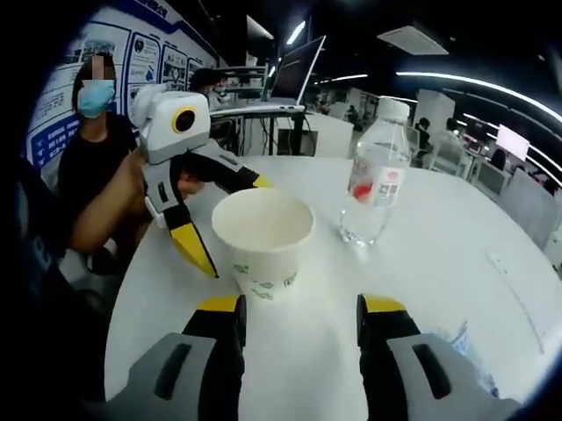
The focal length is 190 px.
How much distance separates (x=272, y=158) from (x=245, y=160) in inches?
2.94

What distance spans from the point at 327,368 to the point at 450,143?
312.4cm

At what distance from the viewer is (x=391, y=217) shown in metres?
0.300

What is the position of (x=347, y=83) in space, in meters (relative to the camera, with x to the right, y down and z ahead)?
(1.381, -3.719, 4.213)

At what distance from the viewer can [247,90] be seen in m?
3.746

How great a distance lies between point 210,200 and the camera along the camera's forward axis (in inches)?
11.40

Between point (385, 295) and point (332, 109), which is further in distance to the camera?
point (332, 109)

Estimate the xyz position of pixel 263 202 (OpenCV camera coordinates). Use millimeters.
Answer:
(-30, -11, 160)

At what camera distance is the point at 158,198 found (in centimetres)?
12.9

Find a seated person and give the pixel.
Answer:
(92, 149)

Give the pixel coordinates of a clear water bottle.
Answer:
(373, 189)

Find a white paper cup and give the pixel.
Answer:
(262, 237)

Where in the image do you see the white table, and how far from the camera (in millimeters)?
[421,263], 211 millimeters

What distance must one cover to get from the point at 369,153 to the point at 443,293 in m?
0.195

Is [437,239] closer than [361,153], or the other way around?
[361,153]

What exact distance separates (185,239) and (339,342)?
15.3 cm

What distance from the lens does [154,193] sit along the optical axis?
128 millimetres

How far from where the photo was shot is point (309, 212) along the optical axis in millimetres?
138

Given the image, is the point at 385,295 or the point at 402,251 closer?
the point at 385,295

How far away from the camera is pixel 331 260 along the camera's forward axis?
21.0 cm

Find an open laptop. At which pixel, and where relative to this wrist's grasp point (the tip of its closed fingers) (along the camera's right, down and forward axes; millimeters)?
(294, 70), offset (-24, -529, 351)

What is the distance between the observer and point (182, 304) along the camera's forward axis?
13.8cm
